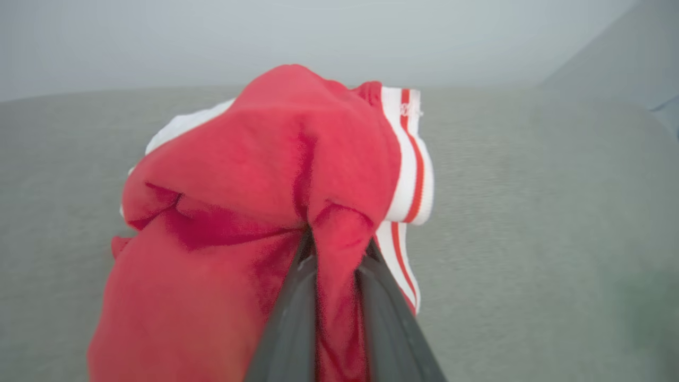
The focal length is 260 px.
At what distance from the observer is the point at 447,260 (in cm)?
24.5

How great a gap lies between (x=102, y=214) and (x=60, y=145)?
0.081 meters

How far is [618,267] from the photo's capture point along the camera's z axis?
29.8 cm

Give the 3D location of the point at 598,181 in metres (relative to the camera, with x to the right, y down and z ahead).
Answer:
(0.377, -0.004, 0.361)

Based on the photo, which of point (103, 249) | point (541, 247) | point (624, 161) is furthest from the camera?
point (624, 161)

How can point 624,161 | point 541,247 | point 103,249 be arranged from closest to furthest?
point 103,249
point 541,247
point 624,161

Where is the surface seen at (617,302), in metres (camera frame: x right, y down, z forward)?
(0.319, 0.135, 0.277)

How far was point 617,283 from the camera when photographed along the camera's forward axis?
28.7cm

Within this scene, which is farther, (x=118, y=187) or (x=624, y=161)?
(x=624, y=161)

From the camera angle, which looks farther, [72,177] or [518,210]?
[518,210]

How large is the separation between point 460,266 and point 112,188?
1.021ft

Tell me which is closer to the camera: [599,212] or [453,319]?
[453,319]

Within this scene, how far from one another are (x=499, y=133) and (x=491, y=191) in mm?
102

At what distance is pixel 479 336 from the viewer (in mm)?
222

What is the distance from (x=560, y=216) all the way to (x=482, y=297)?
0.165 meters

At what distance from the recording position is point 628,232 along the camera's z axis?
0.330 metres

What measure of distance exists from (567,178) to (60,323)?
539mm

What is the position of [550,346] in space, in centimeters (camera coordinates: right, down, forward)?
(20.2, 15.4, 23.6)

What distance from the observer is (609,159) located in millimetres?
395

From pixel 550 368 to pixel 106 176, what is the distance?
0.426 metres

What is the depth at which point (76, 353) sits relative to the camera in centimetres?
16.0

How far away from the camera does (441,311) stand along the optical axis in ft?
0.732

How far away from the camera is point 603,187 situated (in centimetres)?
35.7
